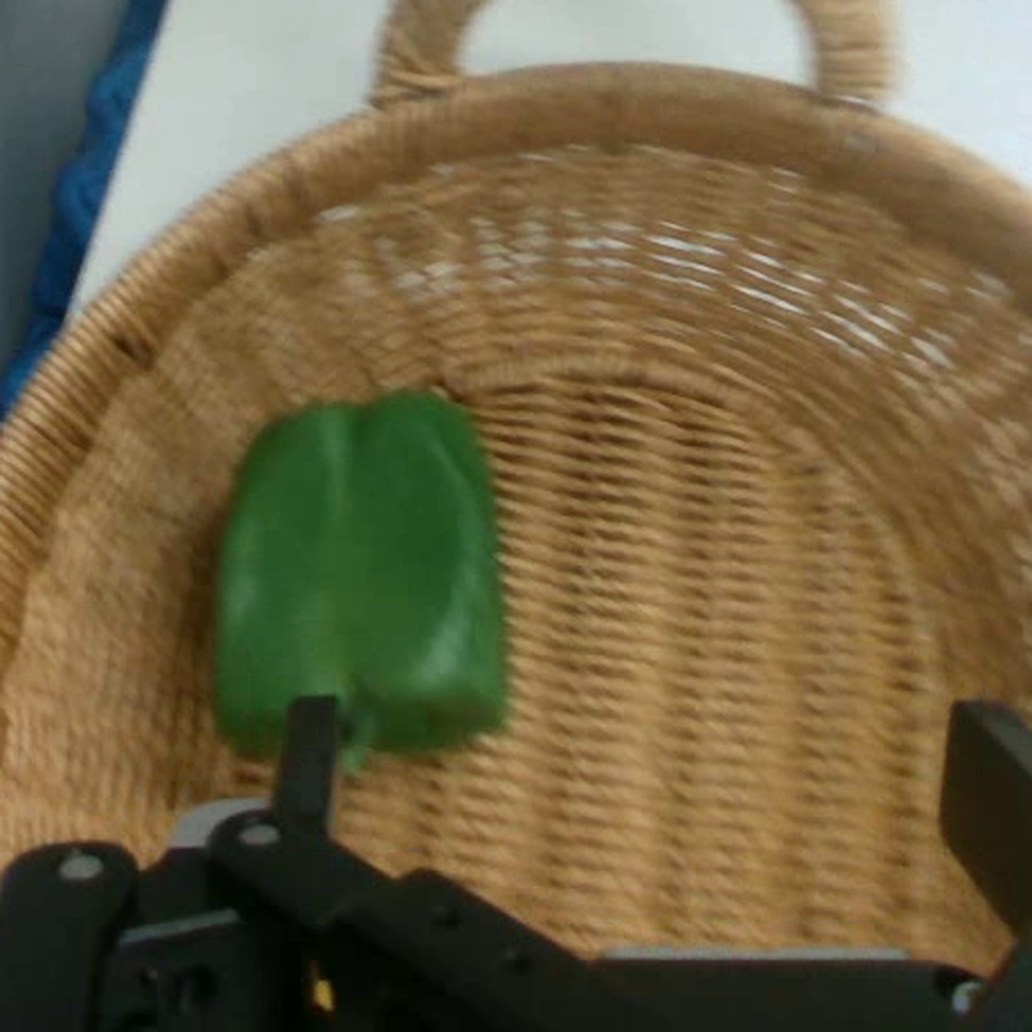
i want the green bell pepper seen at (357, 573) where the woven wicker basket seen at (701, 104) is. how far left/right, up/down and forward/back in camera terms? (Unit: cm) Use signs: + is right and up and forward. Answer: [7.4, 10.1, 1.5]
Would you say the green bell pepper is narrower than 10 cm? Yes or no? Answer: Yes
